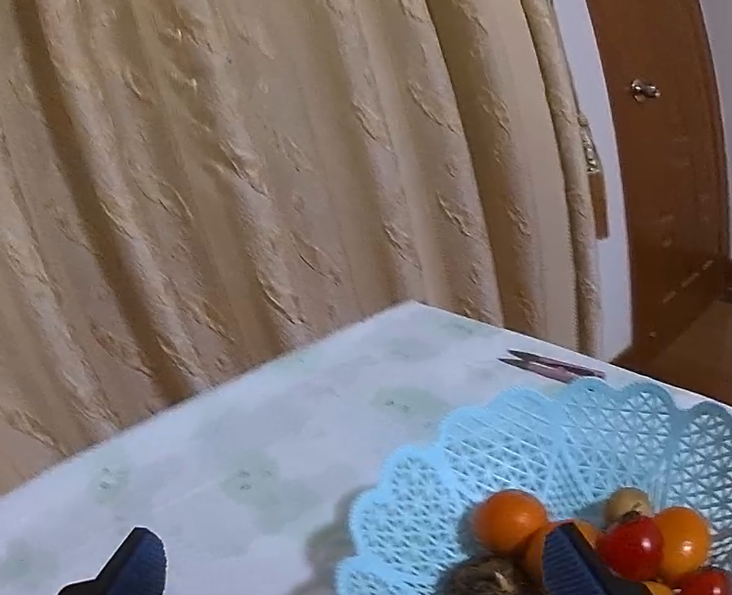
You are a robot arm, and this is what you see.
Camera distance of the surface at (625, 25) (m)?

1.237 m

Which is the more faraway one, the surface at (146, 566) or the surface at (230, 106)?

the surface at (230, 106)

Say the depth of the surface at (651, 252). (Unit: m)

1.455 m

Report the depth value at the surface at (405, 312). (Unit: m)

0.564 m

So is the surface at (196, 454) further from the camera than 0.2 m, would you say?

yes

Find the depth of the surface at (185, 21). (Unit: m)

0.530 m

